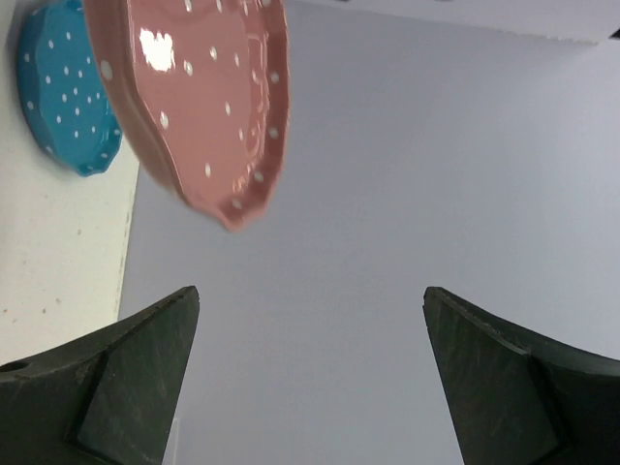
closer to camera (the blue plate at pixel (63, 87) vs the pink plate at pixel (194, 97)) - the pink plate
z offset pixel (325, 246) from pixel (187, 339) - 0.544 m
pixel (590, 194) camera range - 0.733 m
